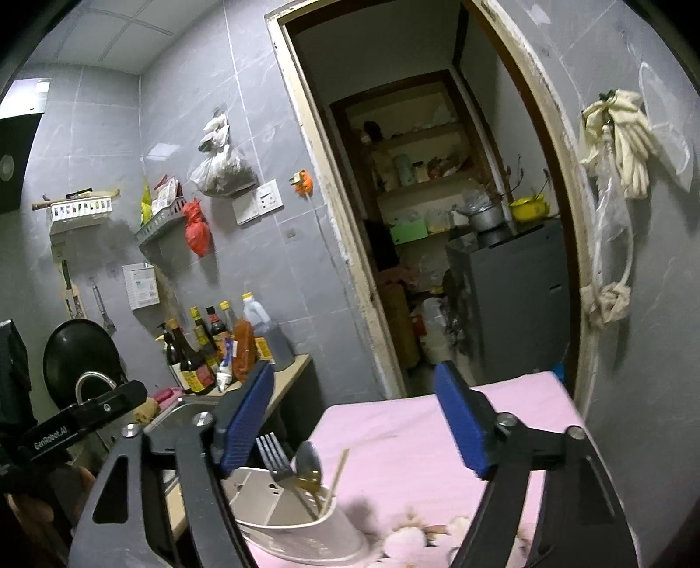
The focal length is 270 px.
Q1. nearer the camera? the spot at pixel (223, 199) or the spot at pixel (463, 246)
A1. spot at pixel (223, 199)

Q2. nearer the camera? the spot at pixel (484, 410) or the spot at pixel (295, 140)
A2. spot at pixel (484, 410)

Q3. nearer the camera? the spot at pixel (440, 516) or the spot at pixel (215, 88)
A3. spot at pixel (440, 516)

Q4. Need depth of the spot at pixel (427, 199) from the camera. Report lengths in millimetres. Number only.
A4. 1855

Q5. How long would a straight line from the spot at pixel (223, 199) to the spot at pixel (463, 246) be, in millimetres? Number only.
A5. 1018

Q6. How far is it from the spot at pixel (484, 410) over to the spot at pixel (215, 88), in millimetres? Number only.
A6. 1094

